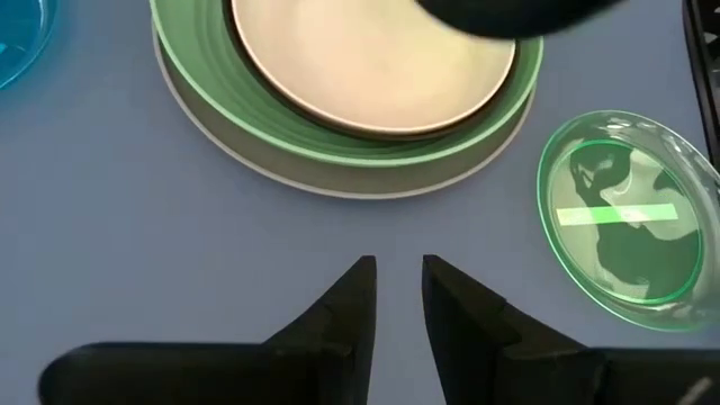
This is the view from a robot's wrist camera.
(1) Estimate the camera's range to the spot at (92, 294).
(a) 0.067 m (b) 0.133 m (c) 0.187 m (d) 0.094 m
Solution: (c)
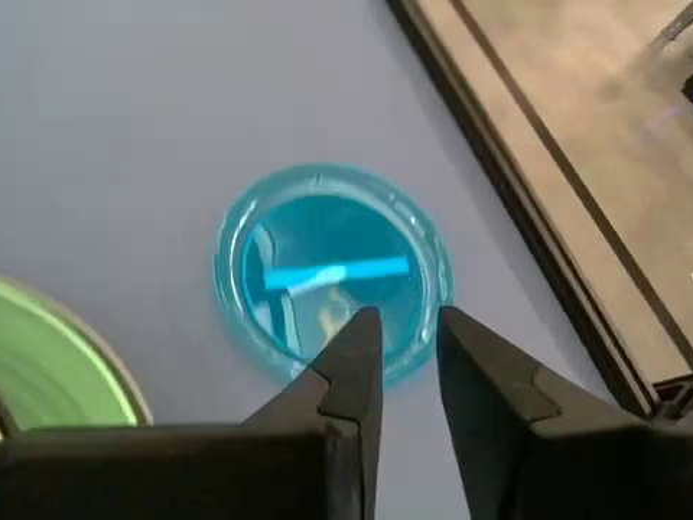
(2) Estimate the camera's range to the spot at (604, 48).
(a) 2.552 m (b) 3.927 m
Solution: (a)
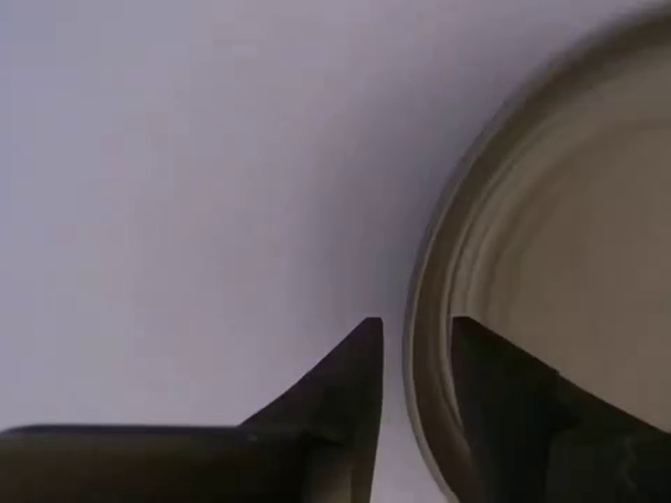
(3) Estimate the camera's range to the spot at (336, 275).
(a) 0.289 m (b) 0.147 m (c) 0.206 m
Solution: (b)
